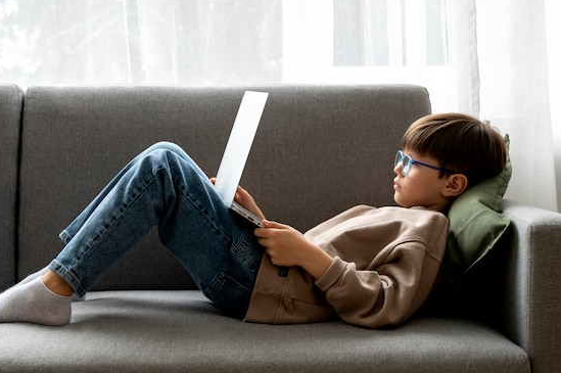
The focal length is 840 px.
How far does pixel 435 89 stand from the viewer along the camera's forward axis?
2.70 m

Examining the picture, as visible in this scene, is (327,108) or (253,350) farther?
(327,108)

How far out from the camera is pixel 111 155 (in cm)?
222

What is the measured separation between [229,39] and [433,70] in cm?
66

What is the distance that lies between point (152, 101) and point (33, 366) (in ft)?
2.94

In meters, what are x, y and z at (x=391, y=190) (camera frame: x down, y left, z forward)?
(0.01, -0.30, 2.26)

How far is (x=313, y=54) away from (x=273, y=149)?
51 cm

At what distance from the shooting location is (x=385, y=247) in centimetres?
189

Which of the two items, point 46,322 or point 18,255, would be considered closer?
point 46,322

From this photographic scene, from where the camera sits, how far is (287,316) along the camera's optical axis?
6.00 ft

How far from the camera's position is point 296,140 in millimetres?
2265

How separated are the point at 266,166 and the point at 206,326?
587 mm

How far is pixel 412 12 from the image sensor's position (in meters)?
2.66

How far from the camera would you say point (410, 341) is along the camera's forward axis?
1.71 m

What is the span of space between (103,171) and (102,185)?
38 mm

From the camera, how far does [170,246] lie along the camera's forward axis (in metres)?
1.88

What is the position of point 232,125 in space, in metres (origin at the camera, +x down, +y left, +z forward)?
(-0.16, 0.13, 2.26)

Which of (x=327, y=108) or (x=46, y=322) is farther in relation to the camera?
(x=327, y=108)

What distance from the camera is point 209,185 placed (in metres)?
1.91

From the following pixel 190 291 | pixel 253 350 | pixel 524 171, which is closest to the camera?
pixel 253 350

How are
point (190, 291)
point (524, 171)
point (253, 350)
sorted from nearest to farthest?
point (253, 350)
point (190, 291)
point (524, 171)

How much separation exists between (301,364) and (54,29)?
4.90ft

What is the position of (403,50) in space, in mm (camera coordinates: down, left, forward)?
(-432, -389, 2679)
